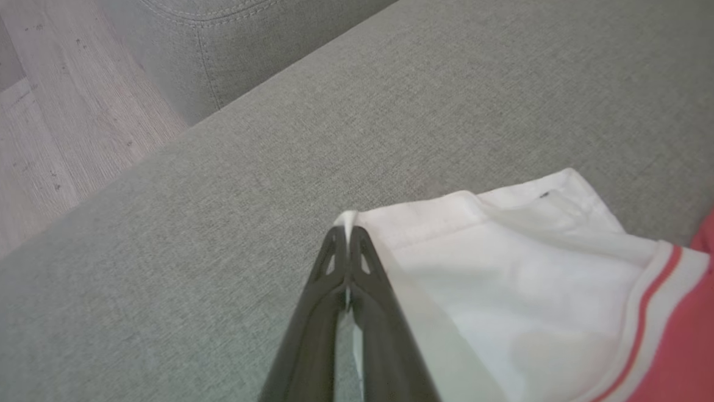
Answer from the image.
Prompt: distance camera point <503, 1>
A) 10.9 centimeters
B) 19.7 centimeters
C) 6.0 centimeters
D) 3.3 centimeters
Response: B) 19.7 centimeters

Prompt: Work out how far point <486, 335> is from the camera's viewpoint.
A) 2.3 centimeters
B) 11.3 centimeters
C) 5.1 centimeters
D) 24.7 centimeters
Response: B) 11.3 centimeters

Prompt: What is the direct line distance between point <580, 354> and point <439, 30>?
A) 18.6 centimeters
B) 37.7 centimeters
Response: A) 18.6 centimeters

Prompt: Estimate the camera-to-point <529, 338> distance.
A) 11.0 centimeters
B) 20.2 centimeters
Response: A) 11.0 centimeters

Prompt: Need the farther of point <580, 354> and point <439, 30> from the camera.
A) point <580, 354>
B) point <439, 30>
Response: B) point <439, 30>

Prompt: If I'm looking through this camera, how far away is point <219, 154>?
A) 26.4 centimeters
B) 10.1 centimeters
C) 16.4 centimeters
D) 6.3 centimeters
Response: C) 16.4 centimeters

